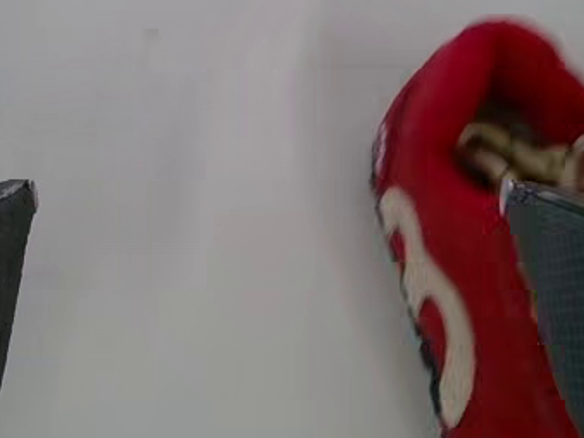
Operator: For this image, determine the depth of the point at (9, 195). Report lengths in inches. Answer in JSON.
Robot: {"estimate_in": 3.4}
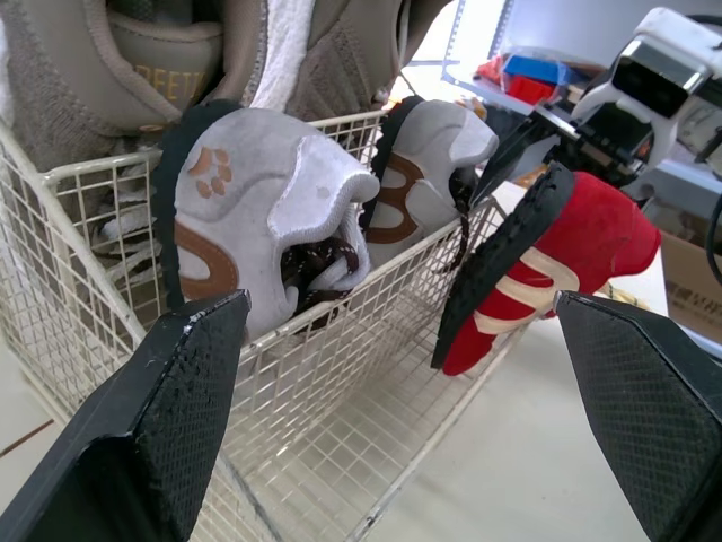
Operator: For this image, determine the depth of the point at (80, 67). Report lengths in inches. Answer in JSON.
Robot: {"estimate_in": 5.5}
